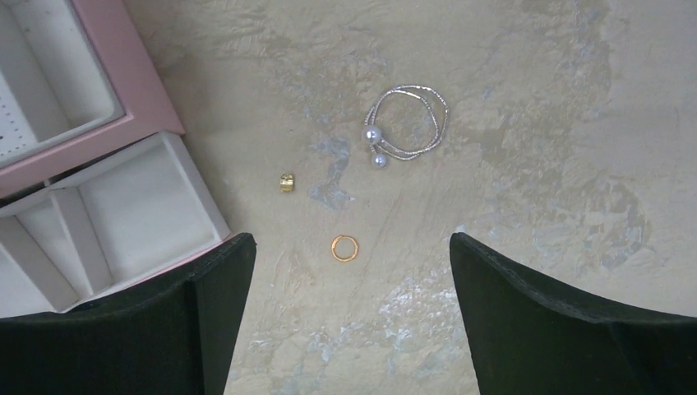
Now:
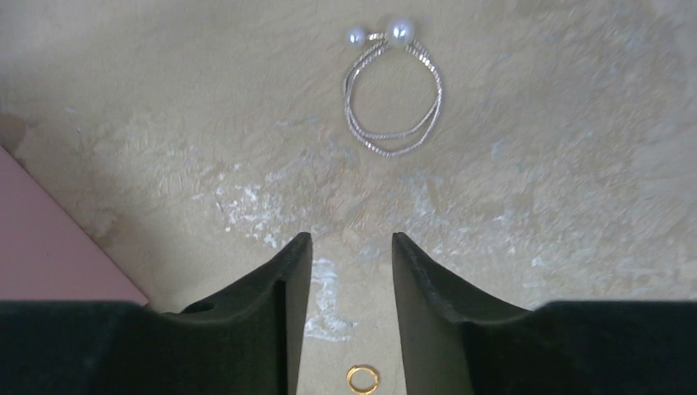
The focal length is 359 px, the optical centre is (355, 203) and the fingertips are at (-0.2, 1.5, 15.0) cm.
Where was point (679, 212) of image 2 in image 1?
[592, 174]
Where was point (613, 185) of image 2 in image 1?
[555, 142]
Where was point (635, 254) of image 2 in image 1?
[560, 197]
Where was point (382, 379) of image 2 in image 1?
[360, 252]
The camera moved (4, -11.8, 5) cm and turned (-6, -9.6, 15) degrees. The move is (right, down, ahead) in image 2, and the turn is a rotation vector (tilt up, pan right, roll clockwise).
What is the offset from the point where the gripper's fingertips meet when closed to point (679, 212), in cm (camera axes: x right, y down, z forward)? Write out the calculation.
In image 1: (592, 174)
Lens distortion: small
With the camera's turn undone = (592, 174) rotated by (6, 9.6, -15) degrees = (673, 50)
Disparity in y = 50 - 212 = -162 px
Pixels from centre = 50 - 203 = -153 px
Depth = (focal length × move down - pixels from centre × move ahead) / disparity = (359 × (-11.8) - (-153) × 5) / (-162) = (-4236.2 - (-765)) / (-162) = -3471.2 / (-162) = 21.4 cm
Right of the camera ≈ 19.7 cm
Down from the camera ≈ 0.6 cm
From the fingertips = (right, down, depth) - fingertips = (19.7, 0.6, 21.4) - (-0.2, 1.5, 15.0) = (19.9, -0.9, 6.4) cm
Between the fingers? no
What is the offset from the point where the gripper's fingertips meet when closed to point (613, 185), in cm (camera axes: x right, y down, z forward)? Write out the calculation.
In image 1: (555, 142)
Lens distortion: small
With the camera's turn undone = (555, 142) rotated by (6, 9.6, -15) degrees = (618, 27)
Disparity in y = 27 - 185 = -158 px
Pixels from centre = 27 - 203 = -176 px
Depth = (focal length × move down - pixels from centre × move ahead) / disparity = (359 × (-11.8) - (-176) × 5) / (-158) = (-4236.2 - (-880)) / (-158) = -3356.2 / (-158) = 21.2 cm
Right of the camera ≈ 15.5 cm
Down from the camera ≈ -1.1 cm
From the fingertips = (right, down, depth) - fingertips = (15.5, -1.1, 21.2) - (-0.2, 1.5, 15.0) = (15.7, -2.6, 6.2) cm
Between the fingers? no
